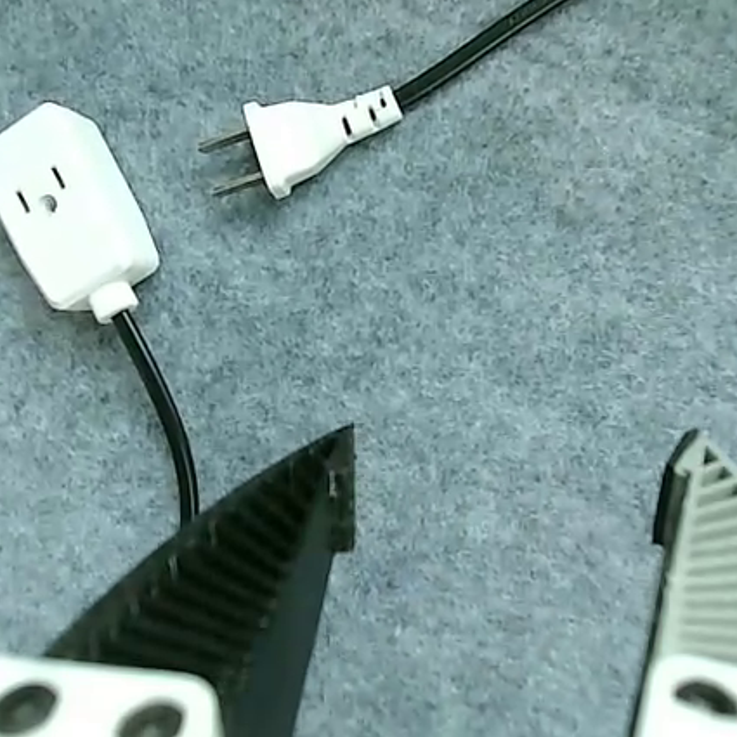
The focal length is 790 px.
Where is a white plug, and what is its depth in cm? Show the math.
Pixel: (54, 182)
Opposite edges: (22, 118), (119, 311)
Apparent span = √((119 - 22)² + (311 - 118)²) = 216 px
Real span ≈ 5.3 cm
Distance = focal length × real span / apparent span = 790 × 5.3 / 216 = 19.4 cm
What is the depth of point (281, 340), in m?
0.20
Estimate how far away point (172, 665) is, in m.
0.08
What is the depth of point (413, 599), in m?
0.19
